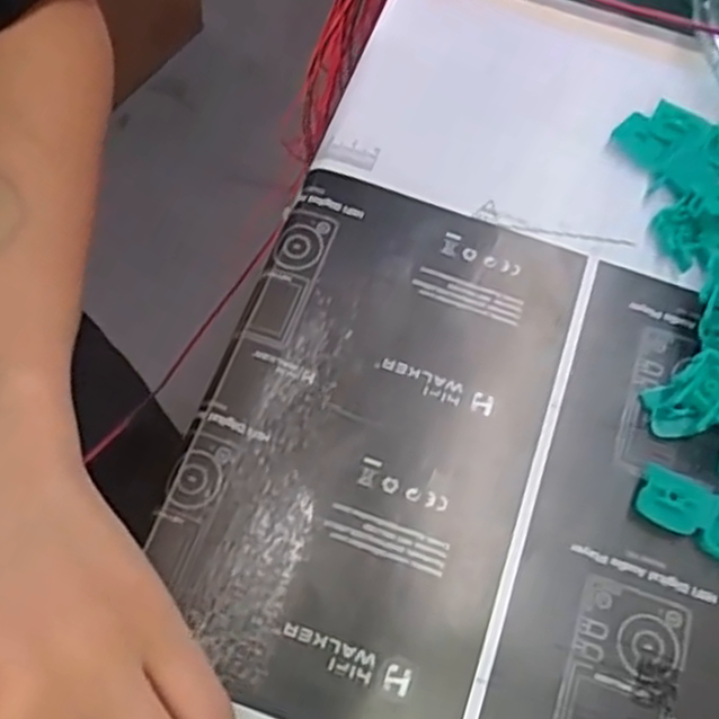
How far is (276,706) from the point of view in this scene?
0.257 meters

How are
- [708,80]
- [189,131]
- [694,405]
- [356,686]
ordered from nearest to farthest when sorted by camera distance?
[356,686] → [694,405] → [708,80] → [189,131]

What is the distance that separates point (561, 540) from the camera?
27.7 cm

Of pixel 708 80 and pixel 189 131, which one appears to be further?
pixel 189 131

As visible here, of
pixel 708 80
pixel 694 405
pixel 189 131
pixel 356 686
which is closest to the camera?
pixel 356 686

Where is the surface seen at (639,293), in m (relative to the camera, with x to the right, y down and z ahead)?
(0.103, -0.024, 0.312)

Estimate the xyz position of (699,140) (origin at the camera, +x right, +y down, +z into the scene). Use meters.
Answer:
(0.133, -0.086, 0.329)

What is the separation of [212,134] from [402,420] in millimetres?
1090

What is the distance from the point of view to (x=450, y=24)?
0.371 meters

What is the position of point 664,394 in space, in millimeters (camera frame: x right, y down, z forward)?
(103, 12, 290)

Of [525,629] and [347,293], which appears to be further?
[347,293]

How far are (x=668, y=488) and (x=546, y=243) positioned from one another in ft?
0.326

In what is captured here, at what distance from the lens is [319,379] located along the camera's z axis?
294mm

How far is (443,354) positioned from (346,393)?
3.7cm

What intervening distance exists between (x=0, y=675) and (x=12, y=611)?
0.013 meters

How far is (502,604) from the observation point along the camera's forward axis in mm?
270

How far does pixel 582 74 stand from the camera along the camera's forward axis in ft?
1.197

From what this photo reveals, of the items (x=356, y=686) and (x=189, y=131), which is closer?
(x=356, y=686)

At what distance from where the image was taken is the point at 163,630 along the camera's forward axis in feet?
0.699

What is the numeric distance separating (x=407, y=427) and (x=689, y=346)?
4.14 inches

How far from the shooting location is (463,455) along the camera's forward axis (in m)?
0.286

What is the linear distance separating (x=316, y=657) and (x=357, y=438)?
68mm

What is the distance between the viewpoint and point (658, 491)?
0.275 metres
